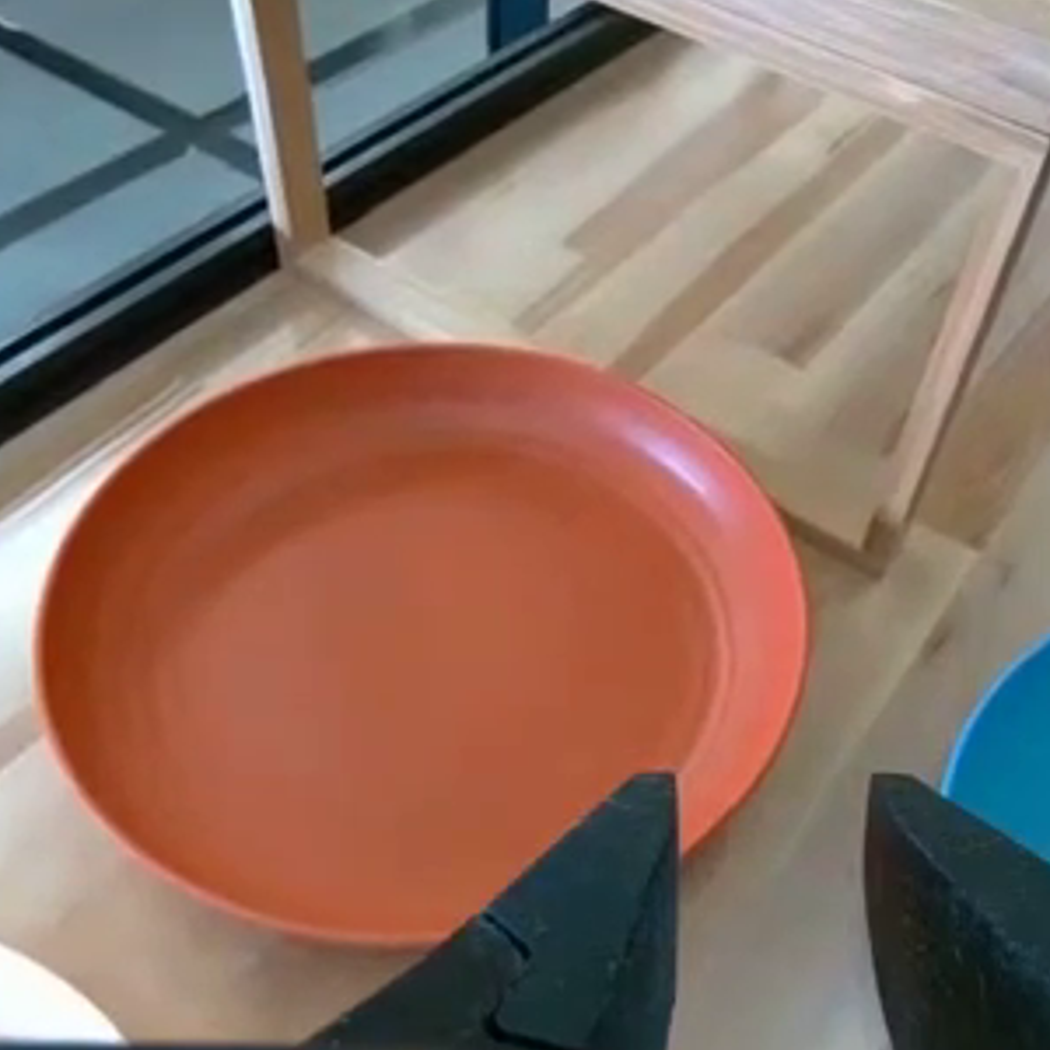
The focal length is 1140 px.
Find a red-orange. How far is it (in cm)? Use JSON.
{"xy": [397, 638], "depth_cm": 32.1}
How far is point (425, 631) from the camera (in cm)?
32.4
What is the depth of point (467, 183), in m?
0.47
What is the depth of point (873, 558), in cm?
35.7
